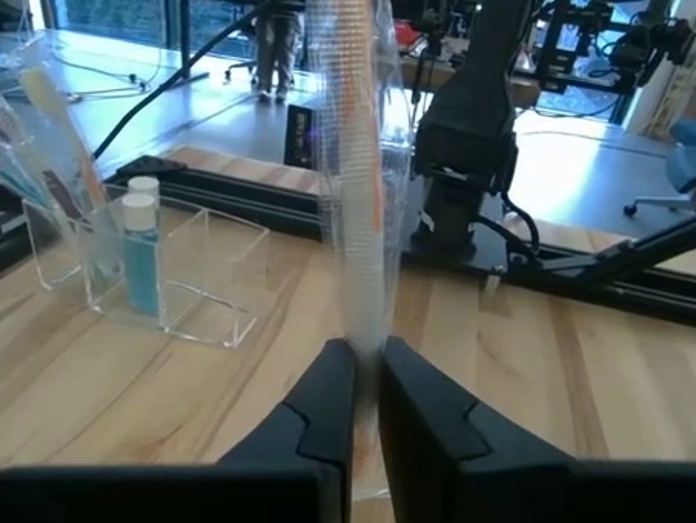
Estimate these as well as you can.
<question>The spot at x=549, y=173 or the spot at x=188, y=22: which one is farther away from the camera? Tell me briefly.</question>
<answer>The spot at x=188, y=22.</answer>
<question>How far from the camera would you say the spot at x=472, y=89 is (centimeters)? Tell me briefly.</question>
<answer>Roughly 44 cm from the viewpoint.</answer>
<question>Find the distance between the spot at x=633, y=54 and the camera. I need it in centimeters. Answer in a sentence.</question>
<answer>It's 143 cm away.</answer>
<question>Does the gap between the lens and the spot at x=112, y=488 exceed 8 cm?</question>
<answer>Nope.</answer>
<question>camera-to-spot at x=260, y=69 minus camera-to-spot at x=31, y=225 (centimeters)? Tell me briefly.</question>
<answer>By about 330 cm.</answer>
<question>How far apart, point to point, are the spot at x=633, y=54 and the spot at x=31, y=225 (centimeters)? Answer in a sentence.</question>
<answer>The distance is about 158 cm.</answer>
